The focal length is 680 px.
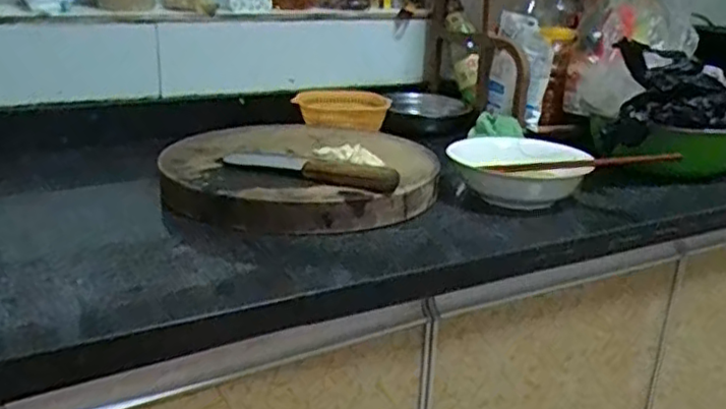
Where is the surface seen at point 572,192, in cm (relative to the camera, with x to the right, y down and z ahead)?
(24.1, -1.3, 78.2)

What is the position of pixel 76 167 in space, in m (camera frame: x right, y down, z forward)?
(-0.400, -0.052, 0.952)

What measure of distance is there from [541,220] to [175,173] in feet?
1.32

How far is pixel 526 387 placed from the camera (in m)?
0.81

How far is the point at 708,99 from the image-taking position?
2.683 feet

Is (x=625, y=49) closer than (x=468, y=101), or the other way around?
(x=625, y=49)

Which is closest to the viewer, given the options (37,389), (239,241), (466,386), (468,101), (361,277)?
(37,389)

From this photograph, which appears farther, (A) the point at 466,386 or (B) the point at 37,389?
(A) the point at 466,386

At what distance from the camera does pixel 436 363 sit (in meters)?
0.73

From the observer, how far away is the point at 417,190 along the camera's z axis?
74.1 centimetres

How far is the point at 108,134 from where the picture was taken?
0.96 m

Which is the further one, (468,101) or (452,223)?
(468,101)

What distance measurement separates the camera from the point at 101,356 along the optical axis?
0.52 meters

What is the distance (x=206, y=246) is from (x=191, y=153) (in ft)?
0.57

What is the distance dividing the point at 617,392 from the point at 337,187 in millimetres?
493

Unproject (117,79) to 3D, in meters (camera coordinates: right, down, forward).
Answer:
(-0.381, -0.193, 1.054)

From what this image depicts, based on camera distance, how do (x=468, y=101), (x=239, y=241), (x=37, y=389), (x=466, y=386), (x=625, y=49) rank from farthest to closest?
(x=468, y=101) → (x=625, y=49) → (x=466, y=386) → (x=239, y=241) → (x=37, y=389)

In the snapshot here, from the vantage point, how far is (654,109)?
0.79m

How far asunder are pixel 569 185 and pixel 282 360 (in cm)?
39.1

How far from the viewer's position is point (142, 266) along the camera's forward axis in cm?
61.9

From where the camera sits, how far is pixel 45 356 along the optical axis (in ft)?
1.64

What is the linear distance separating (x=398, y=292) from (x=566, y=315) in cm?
27.8

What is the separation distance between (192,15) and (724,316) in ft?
2.89
